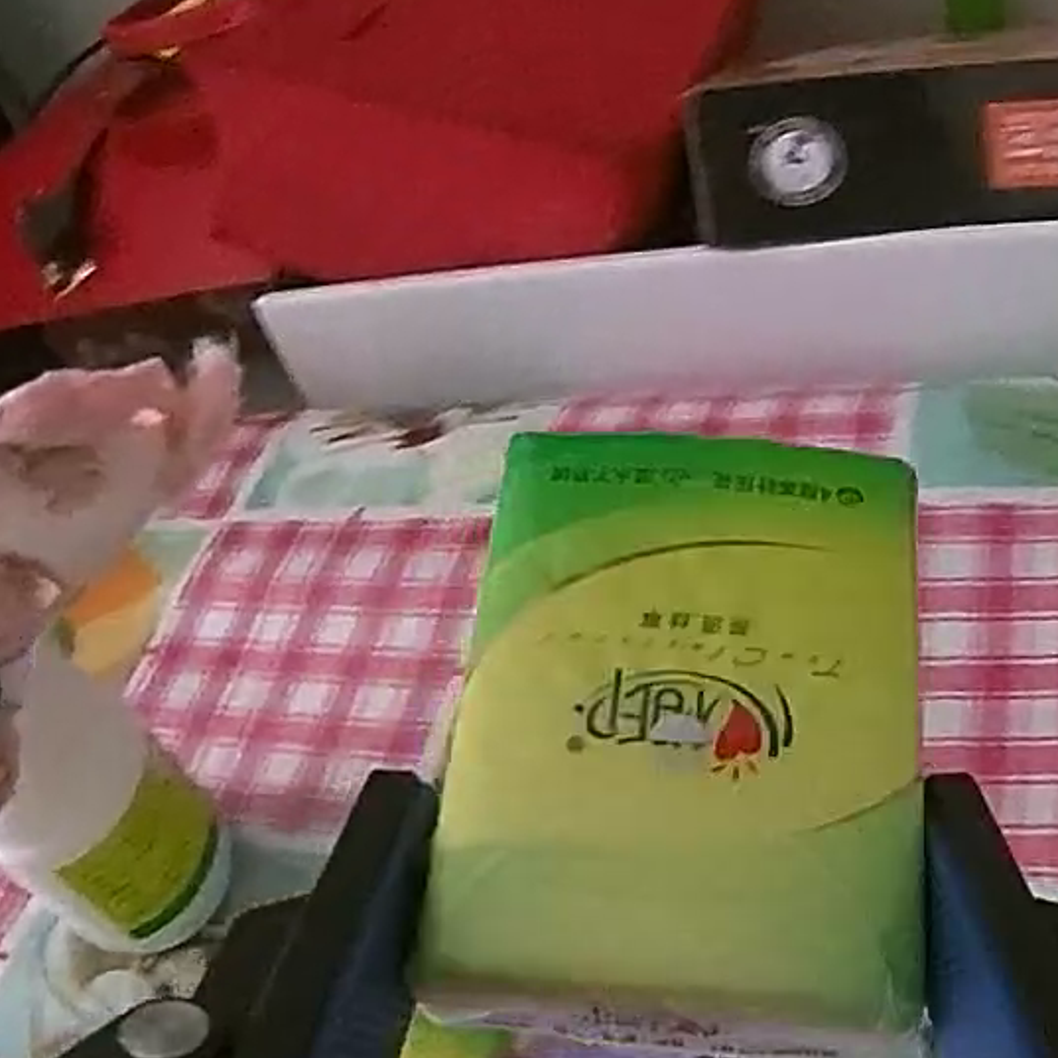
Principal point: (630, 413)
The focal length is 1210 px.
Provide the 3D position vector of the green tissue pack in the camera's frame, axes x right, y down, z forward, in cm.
(0.3, 2.3, 11.0)
